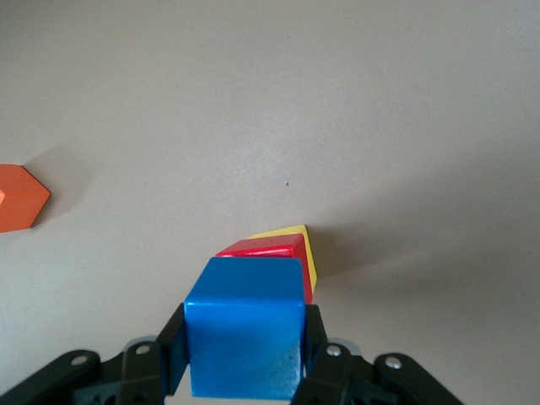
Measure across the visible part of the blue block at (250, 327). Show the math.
Real size ≈ 5.0 cm
Edge pixels: (186, 326), (303, 329)
Apparent size = √((303 − 186)² + (329 − 326)²) = 117 px
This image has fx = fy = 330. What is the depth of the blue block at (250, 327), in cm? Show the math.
Depth = focal length × real size ÷ apparent size = 330 × 5.0 ÷ 117 = 14.1 cm
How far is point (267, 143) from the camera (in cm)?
28.5
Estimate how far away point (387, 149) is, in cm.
26.5
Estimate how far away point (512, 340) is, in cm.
25.3
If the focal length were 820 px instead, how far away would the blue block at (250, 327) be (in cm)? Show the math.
Depth = focal length × real size ÷ apparent size = 820 × 5.0 ÷ 117 = 35.0 cm
